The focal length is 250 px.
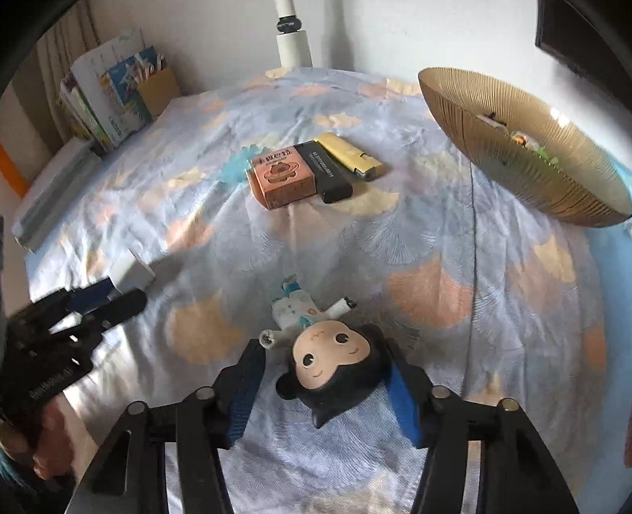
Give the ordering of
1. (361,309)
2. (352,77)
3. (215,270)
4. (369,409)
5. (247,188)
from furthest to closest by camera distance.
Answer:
(352,77), (247,188), (215,270), (361,309), (369,409)

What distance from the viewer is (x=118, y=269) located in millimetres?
147

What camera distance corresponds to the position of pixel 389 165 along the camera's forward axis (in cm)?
19.6

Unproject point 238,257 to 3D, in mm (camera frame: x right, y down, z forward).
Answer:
(-52, 0, 161)

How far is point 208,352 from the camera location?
12.5cm

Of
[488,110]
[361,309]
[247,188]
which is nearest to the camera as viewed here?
[361,309]

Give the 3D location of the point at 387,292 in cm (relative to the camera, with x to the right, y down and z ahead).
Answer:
(4.0, 2.0, 13.3)

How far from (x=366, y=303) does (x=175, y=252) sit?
5.80 inches

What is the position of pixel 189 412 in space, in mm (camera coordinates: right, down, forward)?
(-39, 46, 58)

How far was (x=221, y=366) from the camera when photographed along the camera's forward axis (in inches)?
4.71

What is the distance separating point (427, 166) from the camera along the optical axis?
0.629 ft

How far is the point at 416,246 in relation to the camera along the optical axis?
147mm

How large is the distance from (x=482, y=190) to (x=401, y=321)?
0.142 metres

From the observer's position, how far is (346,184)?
0.565ft

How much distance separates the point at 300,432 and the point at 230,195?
0.604ft

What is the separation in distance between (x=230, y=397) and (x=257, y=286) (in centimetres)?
8.3

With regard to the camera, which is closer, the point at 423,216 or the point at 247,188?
the point at 423,216

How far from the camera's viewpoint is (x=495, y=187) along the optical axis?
0.173 m

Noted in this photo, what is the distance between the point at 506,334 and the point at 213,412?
151 mm

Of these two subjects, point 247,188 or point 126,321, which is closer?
point 126,321

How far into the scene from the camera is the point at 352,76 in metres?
0.284

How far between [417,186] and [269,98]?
245 millimetres

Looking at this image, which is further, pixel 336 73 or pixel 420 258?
pixel 336 73
